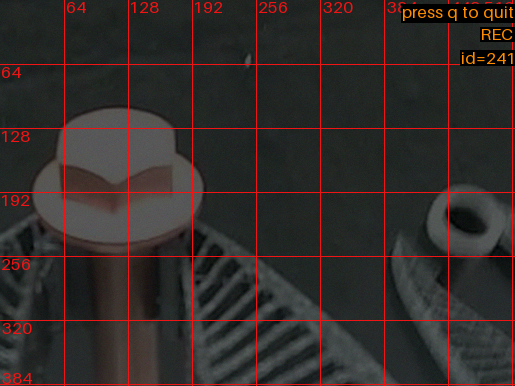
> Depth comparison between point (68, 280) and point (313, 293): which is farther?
point (313, 293)
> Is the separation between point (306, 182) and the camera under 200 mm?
no
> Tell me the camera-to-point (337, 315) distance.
307 mm
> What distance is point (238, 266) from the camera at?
115 mm
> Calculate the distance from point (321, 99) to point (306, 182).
31 mm
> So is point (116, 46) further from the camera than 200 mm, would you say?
yes
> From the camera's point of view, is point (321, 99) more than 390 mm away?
no
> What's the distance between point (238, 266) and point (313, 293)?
193 mm
